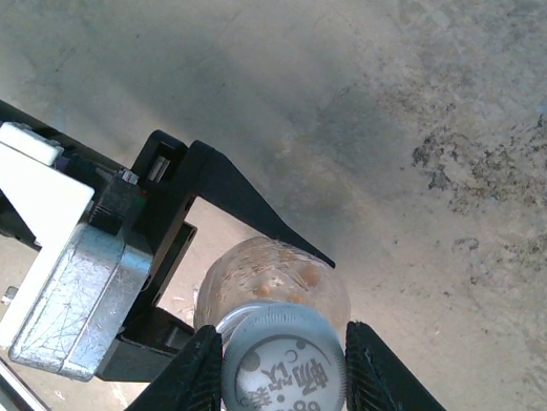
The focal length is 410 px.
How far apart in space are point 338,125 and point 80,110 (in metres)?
0.240

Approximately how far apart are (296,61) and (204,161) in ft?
0.775

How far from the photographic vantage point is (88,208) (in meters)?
0.123

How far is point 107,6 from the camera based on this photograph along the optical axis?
39.4 centimetres

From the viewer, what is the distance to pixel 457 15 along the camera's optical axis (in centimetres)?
37.8

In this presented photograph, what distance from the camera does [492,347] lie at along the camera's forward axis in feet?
1.137

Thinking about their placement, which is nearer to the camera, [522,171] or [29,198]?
[29,198]

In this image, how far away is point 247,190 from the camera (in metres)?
0.184

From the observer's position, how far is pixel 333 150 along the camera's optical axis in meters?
0.370

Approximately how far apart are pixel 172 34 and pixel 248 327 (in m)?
0.360

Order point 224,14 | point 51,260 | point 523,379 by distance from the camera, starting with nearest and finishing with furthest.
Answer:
point 51,260 < point 523,379 < point 224,14

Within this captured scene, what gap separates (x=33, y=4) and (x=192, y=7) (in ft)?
0.514

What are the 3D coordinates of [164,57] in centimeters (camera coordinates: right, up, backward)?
(-10.2, 13.9, -38.6)

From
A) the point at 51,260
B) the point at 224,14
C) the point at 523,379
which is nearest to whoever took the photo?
the point at 51,260

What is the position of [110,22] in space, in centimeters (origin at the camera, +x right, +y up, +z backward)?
(-15.6, 17.5, -39.2)

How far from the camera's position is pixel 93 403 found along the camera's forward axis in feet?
1.169

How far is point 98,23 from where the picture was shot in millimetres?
393

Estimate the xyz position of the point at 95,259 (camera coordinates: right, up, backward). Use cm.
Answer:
(-5.0, -1.5, -11.6)

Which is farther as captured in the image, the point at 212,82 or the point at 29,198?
the point at 212,82

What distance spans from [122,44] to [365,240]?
0.291 meters

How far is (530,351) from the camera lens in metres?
0.345

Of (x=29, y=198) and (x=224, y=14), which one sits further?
(x=224, y=14)

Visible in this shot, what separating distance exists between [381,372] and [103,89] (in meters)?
0.388
